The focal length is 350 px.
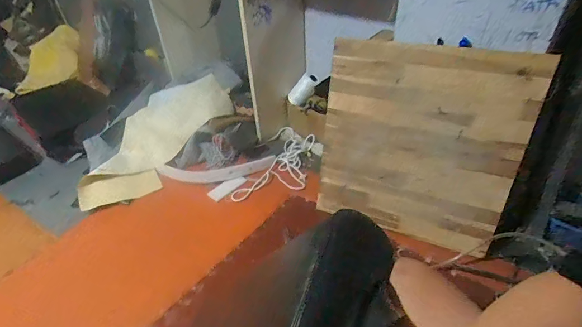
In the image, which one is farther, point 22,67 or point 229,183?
point 22,67

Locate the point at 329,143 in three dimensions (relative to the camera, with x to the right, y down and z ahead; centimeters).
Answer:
(10.7, -5.7, 99.2)

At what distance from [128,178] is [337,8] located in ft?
3.065

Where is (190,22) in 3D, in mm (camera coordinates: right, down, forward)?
(-391, -550, 1368)

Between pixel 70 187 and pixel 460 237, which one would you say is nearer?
pixel 460 237

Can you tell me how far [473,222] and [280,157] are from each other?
638 mm

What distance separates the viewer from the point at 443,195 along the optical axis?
0.928 metres

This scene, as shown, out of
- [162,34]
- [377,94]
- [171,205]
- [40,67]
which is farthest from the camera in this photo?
[40,67]

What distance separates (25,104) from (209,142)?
98.1 centimetres

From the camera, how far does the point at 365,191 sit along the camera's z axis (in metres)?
1.004

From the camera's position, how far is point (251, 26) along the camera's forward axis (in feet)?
3.612

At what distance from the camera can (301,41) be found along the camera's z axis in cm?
133.1

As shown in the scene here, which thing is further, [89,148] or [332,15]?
[89,148]

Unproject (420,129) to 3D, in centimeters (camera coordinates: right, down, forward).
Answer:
(32.3, -8.5, 89.6)

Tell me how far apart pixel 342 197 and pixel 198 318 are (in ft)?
1.672

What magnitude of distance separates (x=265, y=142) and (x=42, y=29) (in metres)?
1.588

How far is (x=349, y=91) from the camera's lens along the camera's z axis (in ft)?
3.059

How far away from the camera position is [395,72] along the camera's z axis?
848 mm

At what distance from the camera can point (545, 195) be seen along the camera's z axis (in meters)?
1.086

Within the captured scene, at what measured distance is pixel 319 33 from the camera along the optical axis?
4.176 ft

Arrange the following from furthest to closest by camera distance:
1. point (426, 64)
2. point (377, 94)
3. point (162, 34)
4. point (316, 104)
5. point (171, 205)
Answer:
point (162, 34) → point (316, 104) → point (171, 205) → point (377, 94) → point (426, 64)

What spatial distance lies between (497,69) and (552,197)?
1.783ft

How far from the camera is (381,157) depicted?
37.56 inches
